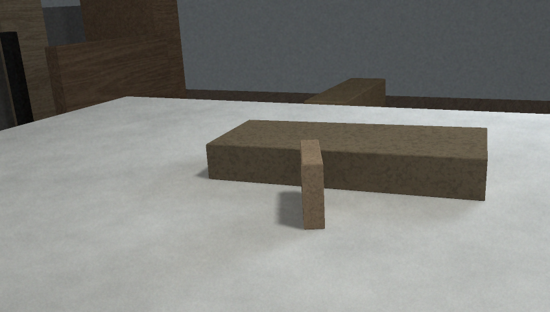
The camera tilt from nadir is 73 deg.
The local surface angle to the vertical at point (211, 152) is 0 deg.
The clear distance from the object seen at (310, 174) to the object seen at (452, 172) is 1.8 centimetres.
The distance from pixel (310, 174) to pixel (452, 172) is 12.0 centimetres.
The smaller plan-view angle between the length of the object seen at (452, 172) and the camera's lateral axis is 21 deg.
